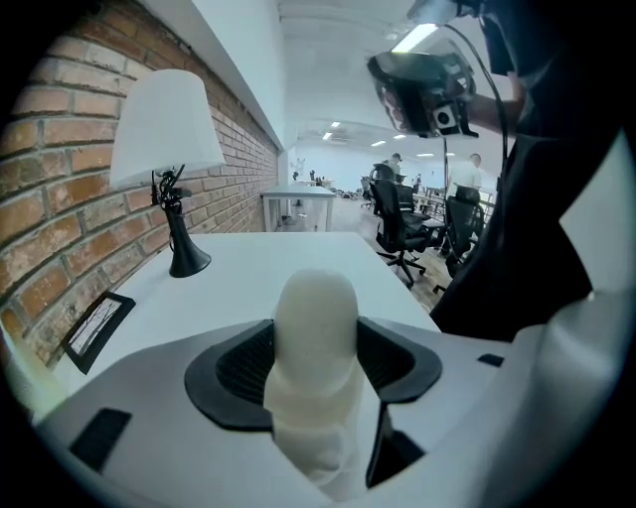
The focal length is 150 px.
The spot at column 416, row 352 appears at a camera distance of six centimetres.
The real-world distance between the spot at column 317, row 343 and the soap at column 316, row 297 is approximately three centimetres.
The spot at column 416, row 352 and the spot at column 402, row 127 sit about twenty-six centimetres from each other.
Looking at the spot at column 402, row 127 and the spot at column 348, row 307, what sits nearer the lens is the spot at column 348, row 307.
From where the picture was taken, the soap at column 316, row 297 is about ten centimetres away.
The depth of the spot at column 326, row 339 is ten centimetres.
